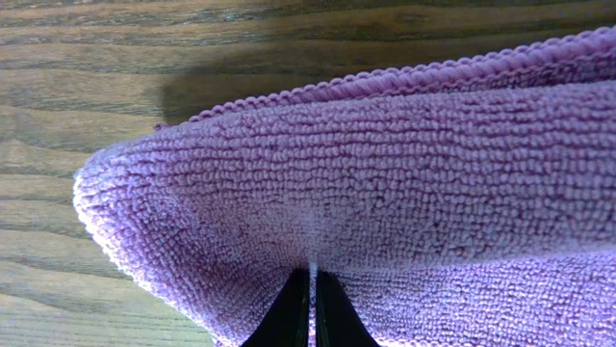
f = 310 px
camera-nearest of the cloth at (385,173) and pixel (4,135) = The cloth at (385,173)
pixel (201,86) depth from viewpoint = 8.1 centimetres
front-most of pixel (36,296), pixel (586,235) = Pixel (586,235)
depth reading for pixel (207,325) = 9.4 centimetres
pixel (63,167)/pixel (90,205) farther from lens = Pixel (63,167)
